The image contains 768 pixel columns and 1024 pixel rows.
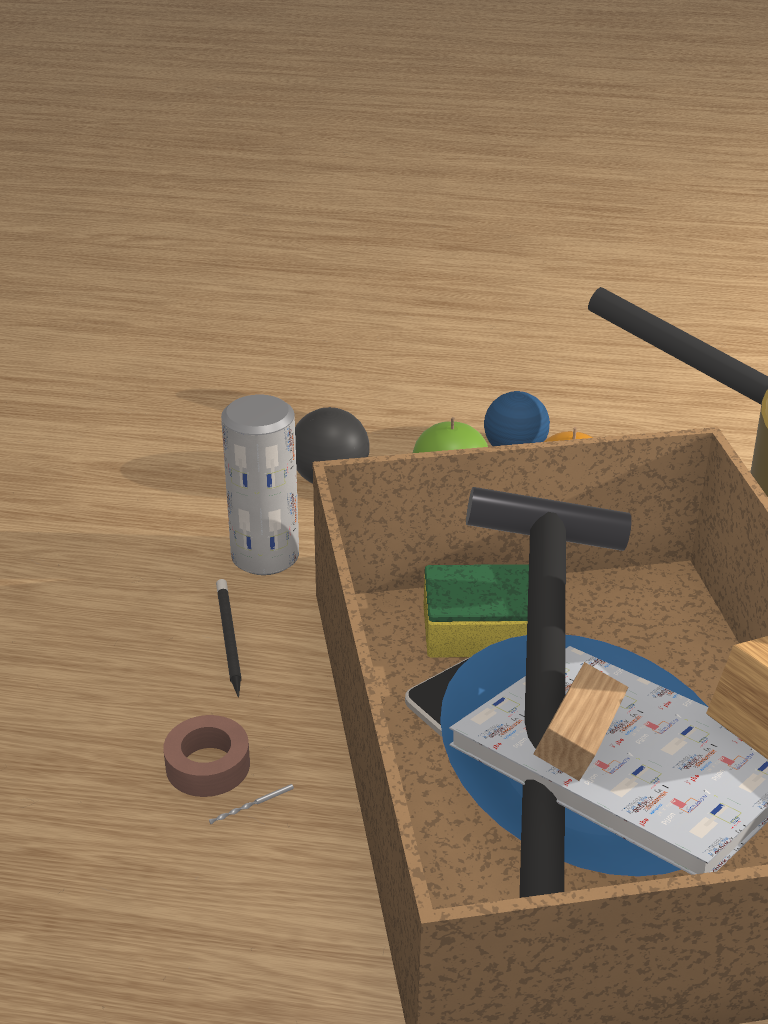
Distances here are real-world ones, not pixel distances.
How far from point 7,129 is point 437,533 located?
1.143 metres

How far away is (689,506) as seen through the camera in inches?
40.49

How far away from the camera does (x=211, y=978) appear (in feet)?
2.455

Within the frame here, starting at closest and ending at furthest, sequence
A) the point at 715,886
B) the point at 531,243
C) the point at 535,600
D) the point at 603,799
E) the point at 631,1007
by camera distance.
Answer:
the point at 715,886 < the point at 631,1007 < the point at 603,799 < the point at 535,600 < the point at 531,243

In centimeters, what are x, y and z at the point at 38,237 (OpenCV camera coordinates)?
(-39.6, -31.4, 155.7)

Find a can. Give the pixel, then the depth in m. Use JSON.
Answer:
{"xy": [261, 483], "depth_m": 0.991}

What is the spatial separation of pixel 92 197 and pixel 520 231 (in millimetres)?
522

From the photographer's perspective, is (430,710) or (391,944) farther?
(430,710)

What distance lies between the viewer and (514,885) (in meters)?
0.799

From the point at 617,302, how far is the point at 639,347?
9.50 inches

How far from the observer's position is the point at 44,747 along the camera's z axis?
0.892 metres

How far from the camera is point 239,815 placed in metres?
0.845

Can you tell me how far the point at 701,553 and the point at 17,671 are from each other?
0.512m

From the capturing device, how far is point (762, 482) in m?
1.027

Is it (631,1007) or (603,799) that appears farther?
(603,799)

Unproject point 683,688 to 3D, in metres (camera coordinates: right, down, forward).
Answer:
(0.199, 0.117, 0.904)

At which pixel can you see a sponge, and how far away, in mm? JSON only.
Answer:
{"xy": [473, 607], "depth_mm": 947}

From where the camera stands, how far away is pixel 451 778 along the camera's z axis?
0.868 m

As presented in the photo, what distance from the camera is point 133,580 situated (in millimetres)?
1038
